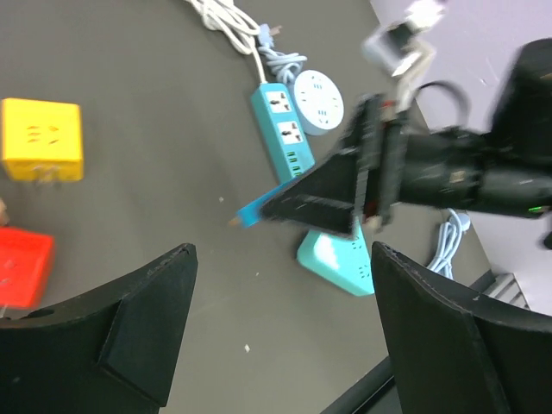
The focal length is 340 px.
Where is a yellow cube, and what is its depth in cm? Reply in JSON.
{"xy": [43, 131], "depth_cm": 30.4}
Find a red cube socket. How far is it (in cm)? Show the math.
Position in the image: (26, 250)
Opposite edges: (27, 231), (27, 307)
Size in pixels = 307 - 231 = 76 px
True size ~ 6.2 cm
Depth = focal length * true size / size in pixels = 340 * 6.2 / 76 = 27.7 cm
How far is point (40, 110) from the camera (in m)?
0.307
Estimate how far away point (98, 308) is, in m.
0.077
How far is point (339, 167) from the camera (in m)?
0.241
